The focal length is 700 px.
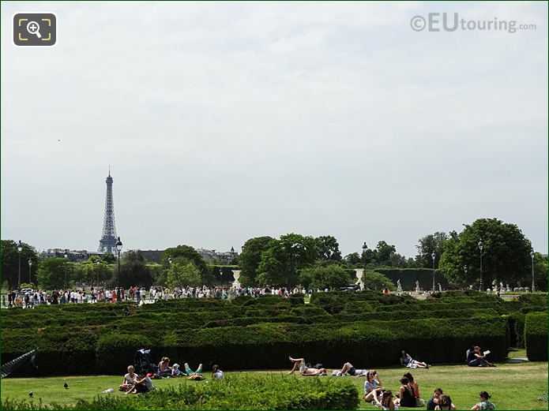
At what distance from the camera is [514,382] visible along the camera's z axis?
61.6 feet

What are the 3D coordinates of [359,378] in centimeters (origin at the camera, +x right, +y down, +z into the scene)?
(242, 490, 1995)

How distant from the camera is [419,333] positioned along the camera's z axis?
77.4ft

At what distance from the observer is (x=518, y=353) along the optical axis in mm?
25844

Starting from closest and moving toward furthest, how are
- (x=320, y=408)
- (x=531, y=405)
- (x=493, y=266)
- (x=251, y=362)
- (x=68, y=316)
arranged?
(x=320, y=408), (x=531, y=405), (x=251, y=362), (x=68, y=316), (x=493, y=266)

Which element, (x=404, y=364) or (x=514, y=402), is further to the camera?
(x=404, y=364)

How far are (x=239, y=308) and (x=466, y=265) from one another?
46360 millimetres

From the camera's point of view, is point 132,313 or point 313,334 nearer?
point 313,334

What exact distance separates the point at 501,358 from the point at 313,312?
10632 mm

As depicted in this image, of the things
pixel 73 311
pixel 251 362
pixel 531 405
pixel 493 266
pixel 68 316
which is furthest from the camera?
pixel 493 266

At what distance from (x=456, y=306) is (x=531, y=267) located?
47377 mm

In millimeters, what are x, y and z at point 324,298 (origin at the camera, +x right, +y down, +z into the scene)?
(3082, 5772, 43594)

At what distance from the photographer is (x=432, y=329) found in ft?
78.2

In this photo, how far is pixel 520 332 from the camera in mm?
27594

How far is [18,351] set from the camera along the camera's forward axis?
70.3 feet

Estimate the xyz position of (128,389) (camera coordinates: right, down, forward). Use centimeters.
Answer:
(-369, 465, 1778)

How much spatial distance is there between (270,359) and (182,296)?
1648 inches

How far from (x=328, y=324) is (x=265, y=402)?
40.5ft

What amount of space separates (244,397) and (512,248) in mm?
68251

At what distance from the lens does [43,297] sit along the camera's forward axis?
2154 inches

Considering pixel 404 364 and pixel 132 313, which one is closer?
pixel 404 364

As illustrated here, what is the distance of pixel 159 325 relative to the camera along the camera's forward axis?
973 inches

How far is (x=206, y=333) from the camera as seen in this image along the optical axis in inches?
898
